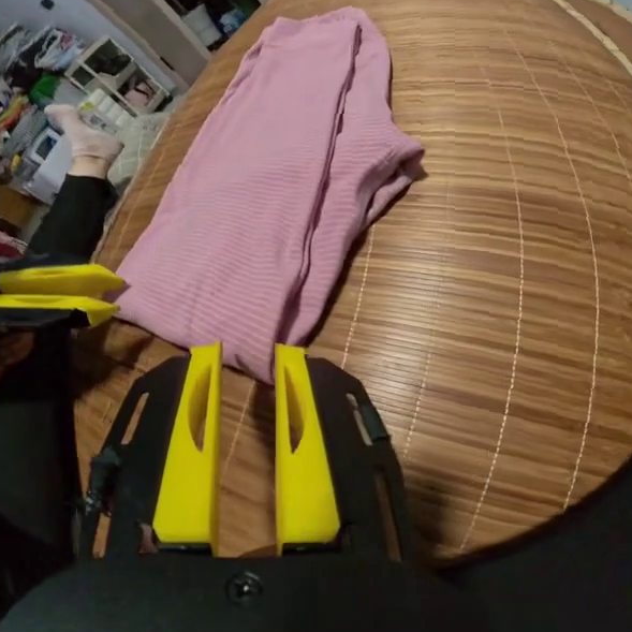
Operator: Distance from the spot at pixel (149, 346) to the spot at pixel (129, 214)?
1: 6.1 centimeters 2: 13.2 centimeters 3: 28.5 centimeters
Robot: 3: 28.5 centimeters
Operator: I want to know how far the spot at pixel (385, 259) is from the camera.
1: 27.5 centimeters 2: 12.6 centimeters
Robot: 1: 27.5 centimeters
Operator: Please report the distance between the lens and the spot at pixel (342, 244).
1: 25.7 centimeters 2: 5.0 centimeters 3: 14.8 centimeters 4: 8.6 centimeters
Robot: 1: 25.7 centimeters
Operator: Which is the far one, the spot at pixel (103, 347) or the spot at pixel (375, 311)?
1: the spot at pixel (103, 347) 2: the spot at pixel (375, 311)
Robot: 1: the spot at pixel (103, 347)
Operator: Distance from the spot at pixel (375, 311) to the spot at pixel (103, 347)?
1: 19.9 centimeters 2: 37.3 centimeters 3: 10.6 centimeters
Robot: 2: 37.3 centimeters
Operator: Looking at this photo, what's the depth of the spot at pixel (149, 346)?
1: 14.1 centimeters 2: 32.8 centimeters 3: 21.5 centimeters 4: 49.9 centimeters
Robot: 2: 32.8 centimeters
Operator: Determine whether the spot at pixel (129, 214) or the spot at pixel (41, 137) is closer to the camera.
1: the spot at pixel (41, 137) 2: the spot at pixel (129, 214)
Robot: 2: the spot at pixel (129, 214)
